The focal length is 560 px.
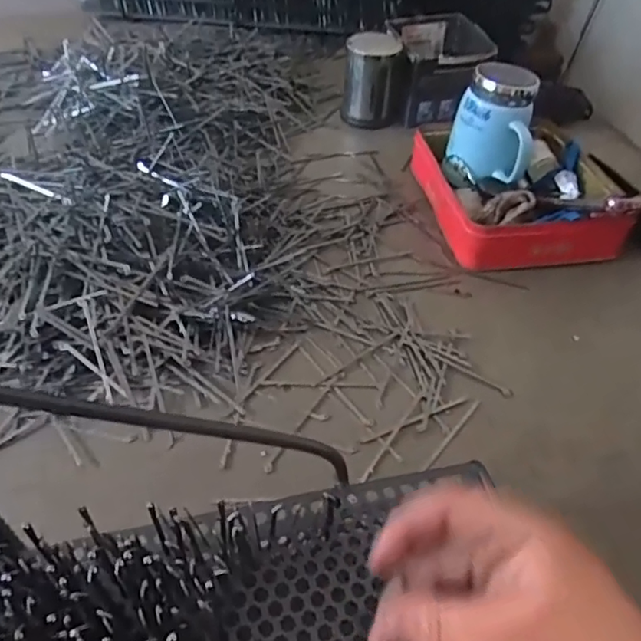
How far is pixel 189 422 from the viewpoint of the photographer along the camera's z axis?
295 mm

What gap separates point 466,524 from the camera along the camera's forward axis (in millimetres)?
245

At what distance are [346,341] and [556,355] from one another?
0.669ft

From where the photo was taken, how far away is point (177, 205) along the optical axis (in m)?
0.587

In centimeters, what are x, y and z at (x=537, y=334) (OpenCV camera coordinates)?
(21.9, 1.4, 56.4)

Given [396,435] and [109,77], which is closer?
[396,435]

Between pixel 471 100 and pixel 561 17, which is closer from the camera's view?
pixel 471 100

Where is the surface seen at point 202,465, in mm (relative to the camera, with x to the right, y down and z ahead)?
(-96, 118, 451)

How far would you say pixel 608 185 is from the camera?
0.663m

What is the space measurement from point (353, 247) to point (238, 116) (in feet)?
1.004

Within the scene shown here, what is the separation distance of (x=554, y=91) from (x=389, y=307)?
5.104 ft

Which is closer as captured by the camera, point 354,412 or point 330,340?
point 354,412

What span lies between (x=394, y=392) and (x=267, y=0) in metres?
0.850

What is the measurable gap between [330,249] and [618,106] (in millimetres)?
1651

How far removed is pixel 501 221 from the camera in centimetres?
61.2

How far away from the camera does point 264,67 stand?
858 millimetres

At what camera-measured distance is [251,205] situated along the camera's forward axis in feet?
2.129

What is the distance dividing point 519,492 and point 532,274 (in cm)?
26.8

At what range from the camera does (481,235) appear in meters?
0.589

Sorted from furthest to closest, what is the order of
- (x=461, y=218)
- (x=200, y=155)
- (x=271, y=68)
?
(x=271, y=68) → (x=200, y=155) → (x=461, y=218)

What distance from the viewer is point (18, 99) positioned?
2.781ft

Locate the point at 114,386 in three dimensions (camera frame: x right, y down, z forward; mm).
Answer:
(-178, 57, 481)

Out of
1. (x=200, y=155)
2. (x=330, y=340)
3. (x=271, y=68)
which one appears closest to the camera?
(x=330, y=340)
